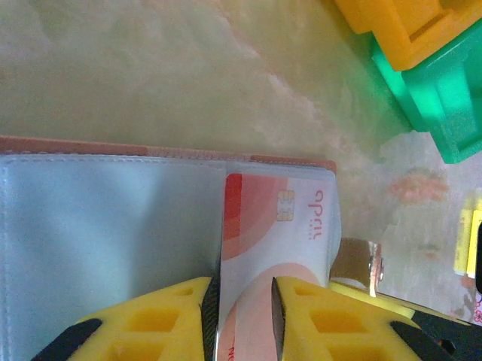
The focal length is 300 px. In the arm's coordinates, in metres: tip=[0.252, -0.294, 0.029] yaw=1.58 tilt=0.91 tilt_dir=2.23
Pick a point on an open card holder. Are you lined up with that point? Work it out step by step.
Open card holder: pixel (105, 226)
Going straight down, the gripper lands at: (244, 272)
Gap right in the image ≈ -0.041 m
Gap up in the image ≈ 0.017 m
Image right, in the arm's axes = (cos(yaw), sin(yaw)) = (cos(1.58), sin(1.58)) = (-0.009, 1.000)
Image up, in the arm's axes = (-sin(yaw), cos(yaw)) = (-1.000, -0.009)
Move = gap right * image right + gap up * image up = -0.041 * (-0.009, 1.000) + 0.017 * (-1.000, -0.009) = (-0.017, -0.041) m
New position = tip + move = (0.252, -0.294) + (-0.017, -0.041) = (0.235, -0.335) m
Distance to move = sqrt((-0.017)^2 + (-0.041)^2) = 0.044 m
Lined up (within 0.02 m)? 0.044 >= 0.02, so no
